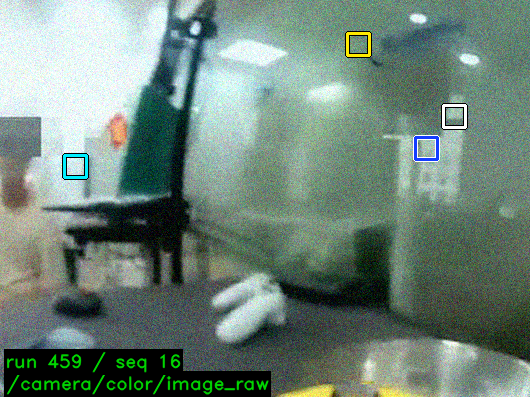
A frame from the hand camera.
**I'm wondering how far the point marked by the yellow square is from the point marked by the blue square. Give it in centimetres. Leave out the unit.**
31.6

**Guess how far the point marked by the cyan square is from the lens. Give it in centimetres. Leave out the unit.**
339.1

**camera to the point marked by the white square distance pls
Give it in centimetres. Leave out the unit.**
46.9

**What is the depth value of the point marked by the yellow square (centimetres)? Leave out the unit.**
68.0

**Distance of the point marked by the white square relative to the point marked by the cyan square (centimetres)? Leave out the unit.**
386.9

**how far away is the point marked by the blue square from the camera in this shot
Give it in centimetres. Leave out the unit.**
52.0

